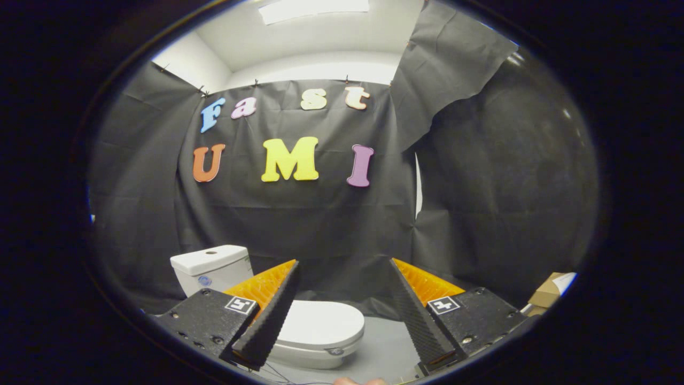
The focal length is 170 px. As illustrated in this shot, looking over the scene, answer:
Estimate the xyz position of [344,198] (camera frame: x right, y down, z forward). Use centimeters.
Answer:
(-1.7, 2.6, 115.4)

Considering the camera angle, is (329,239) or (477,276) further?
(329,239)

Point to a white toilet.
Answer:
(315, 333)

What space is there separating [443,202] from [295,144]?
3.353ft

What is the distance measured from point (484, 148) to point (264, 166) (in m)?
1.257

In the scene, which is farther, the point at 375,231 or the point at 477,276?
the point at 375,231

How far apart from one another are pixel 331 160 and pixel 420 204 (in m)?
0.673

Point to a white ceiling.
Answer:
[320,48]

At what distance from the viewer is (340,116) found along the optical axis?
1.159 metres

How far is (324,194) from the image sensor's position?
1137 mm

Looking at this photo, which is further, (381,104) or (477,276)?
(381,104)

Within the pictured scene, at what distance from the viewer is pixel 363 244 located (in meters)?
1.148

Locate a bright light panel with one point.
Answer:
(312,10)

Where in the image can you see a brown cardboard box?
(551,292)

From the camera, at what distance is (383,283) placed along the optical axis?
106.2cm

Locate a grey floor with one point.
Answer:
(388,348)

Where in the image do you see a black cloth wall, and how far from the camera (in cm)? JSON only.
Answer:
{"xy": [320, 224], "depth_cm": 114.0}

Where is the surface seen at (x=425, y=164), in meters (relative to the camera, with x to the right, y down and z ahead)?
(0.463, -0.201, 0.926)

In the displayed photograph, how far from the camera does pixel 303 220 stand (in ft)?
3.693

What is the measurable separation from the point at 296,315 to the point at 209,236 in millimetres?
1031

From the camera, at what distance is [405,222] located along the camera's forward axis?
102.0 centimetres

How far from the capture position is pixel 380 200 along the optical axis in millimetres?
1140

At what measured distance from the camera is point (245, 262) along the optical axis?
0.617m
